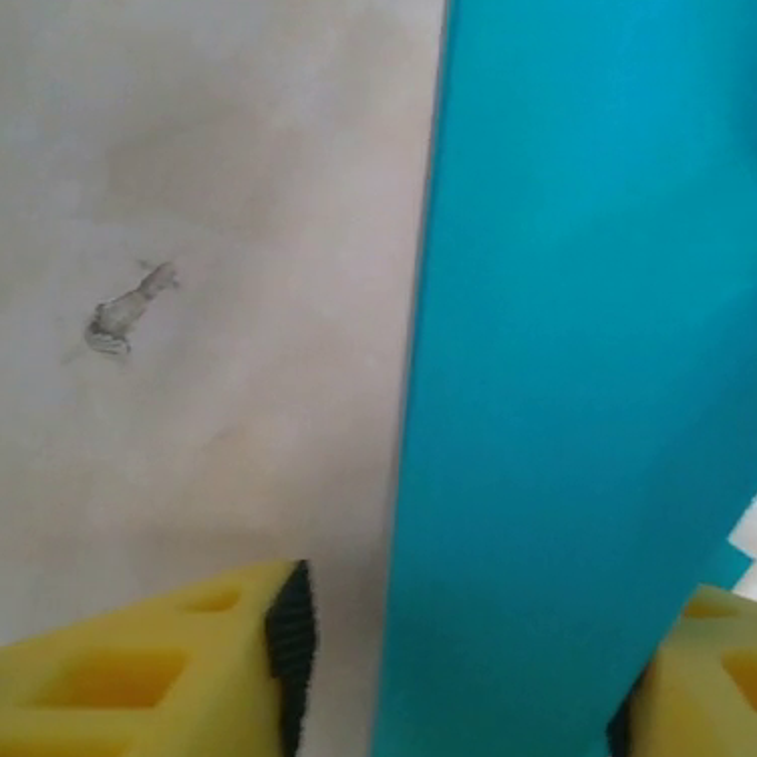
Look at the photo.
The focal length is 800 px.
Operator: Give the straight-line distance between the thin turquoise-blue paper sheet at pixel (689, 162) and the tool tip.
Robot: around 5.7 centimeters
